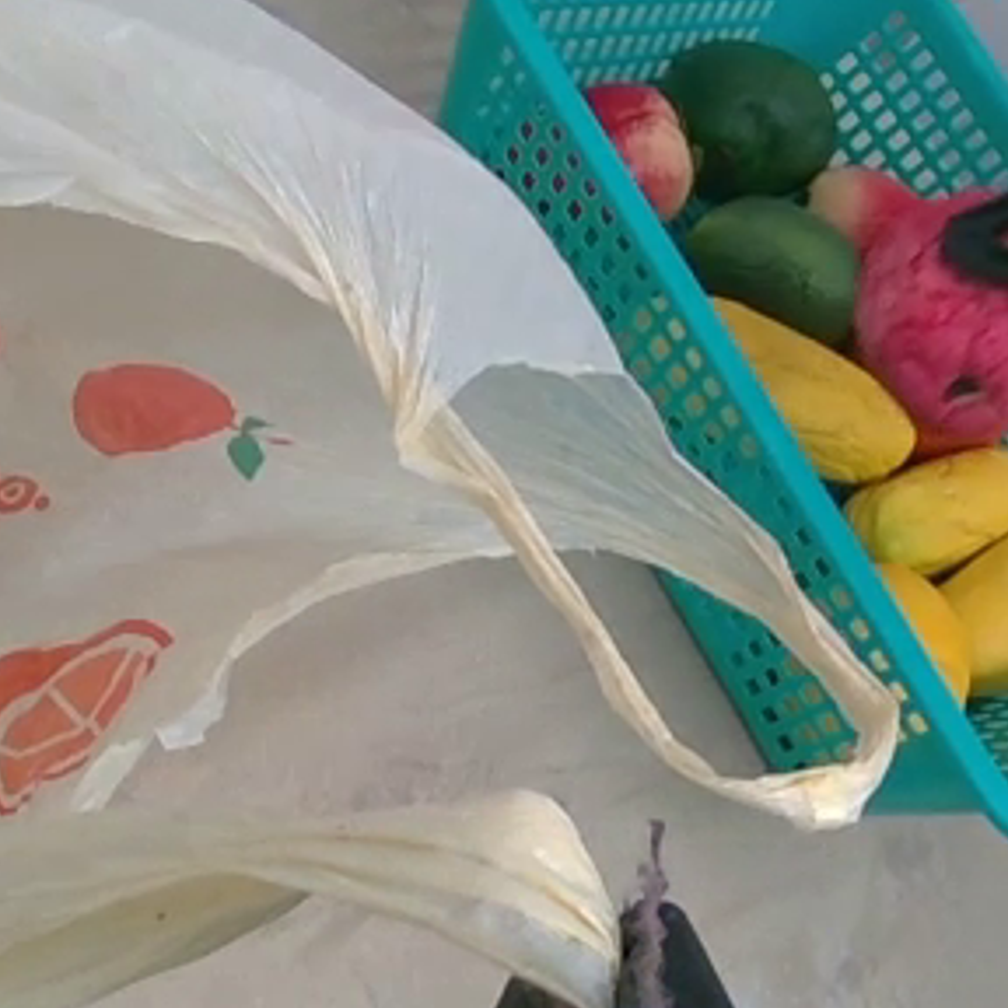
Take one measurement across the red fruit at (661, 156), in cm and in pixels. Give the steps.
Physical size: about 5.0 cm
Edge pixels: (618, 84), (686, 198)
Size in pixels = sqrt((686 - 618)^2 + (198 - 84)^2) = 133 px
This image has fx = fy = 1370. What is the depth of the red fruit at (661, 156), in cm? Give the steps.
Distance from the camera = focal length * physical size / size in pixels = 1370 * 5.0 / 133 = 51.5 cm
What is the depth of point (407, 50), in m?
0.541
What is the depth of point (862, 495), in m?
0.515
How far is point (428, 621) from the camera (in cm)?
42.5
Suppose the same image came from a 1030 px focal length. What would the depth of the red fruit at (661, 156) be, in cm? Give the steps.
Distance from the camera = focal length * physical size / size in pixels = 1030 * 5.0 / 133 = 38.7 cm
